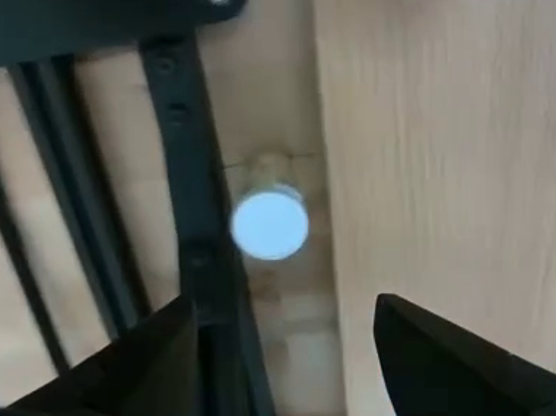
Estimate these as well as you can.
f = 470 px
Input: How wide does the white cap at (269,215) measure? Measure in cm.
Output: 2.6 cm
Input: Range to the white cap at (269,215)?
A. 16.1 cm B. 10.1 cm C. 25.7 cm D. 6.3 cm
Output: A. 16.1 cm
